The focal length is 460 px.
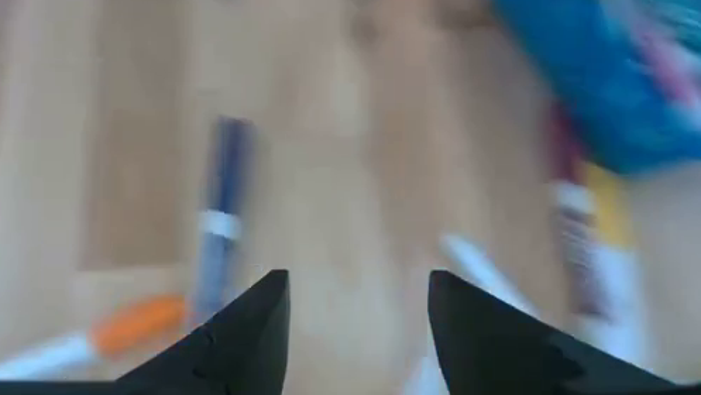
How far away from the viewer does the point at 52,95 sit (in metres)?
0.21

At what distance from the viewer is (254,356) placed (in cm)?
6.9

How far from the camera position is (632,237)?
218 millimetres

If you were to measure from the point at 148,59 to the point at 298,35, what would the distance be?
0.08 metres

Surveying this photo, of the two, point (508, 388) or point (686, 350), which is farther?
point (686, 350)

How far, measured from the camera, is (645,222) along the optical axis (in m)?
0.22

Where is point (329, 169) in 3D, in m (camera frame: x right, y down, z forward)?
(-0.010, -0.013, 0.215)

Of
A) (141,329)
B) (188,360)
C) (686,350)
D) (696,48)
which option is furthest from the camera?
(696,48)

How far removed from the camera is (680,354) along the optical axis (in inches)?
7.94

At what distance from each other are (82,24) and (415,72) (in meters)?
0.17

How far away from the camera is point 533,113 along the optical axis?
0.24 metres

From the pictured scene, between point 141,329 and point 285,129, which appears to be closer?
point 141,329

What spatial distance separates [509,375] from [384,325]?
4.94 inches

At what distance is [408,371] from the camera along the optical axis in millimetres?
188

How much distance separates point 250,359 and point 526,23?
0.22 meters

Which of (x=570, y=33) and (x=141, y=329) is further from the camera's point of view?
(x=570, y=33)

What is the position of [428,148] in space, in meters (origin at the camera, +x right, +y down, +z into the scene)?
(0.037, -0.023, 0.223)

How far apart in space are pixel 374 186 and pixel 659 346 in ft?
0.46

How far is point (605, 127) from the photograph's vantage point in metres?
0.21

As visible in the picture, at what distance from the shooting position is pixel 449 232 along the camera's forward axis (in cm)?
21.0

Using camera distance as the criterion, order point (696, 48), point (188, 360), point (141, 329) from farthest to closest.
point (696, 48) → point (141, 329) → point (188, 360)

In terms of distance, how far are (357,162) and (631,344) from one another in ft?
0.46

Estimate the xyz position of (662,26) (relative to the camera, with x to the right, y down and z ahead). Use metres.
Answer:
(0.153, -0.085, 0.238)
